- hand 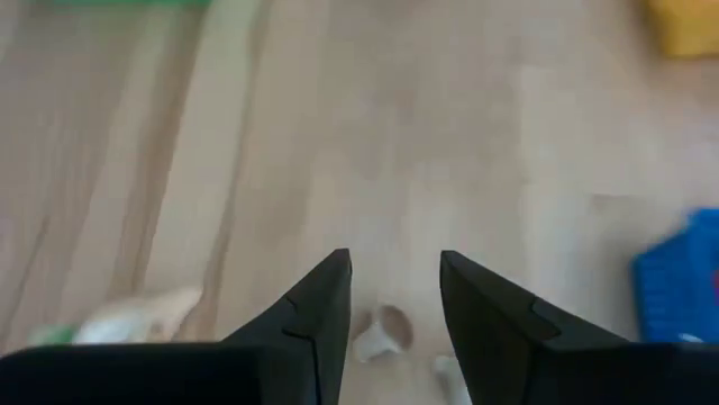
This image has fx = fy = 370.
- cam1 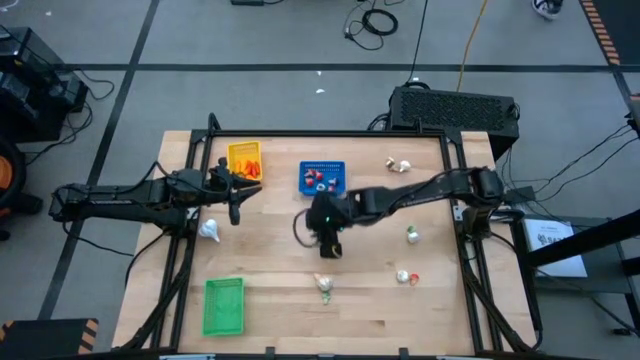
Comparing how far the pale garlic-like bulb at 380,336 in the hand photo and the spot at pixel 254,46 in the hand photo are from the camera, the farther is the spot at pixel 254,46 in the hand photo.
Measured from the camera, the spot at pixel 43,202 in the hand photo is two hundred twenty-seven millimetres away.
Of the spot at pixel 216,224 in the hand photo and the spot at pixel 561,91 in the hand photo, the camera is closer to the spot at pixel 216,224 in the hand photo.
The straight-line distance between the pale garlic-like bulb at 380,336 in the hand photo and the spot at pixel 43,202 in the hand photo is two hundred twenty-five millimetres.
